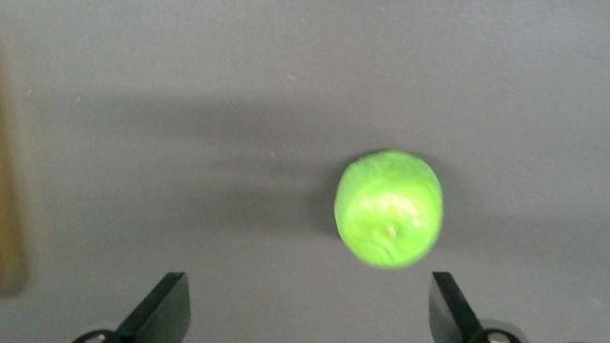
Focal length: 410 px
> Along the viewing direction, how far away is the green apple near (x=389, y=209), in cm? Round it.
about 25 cm
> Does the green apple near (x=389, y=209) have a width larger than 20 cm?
no
